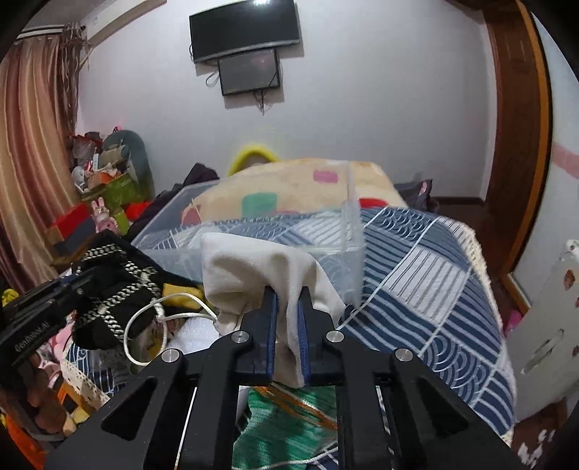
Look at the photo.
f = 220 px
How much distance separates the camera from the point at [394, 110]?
Somewhere near 49.7 in.

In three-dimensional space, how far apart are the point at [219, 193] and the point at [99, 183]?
~58.2 in

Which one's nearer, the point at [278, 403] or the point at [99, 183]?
Going with the point at [278, 403].

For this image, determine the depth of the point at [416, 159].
That's 57.2 in.

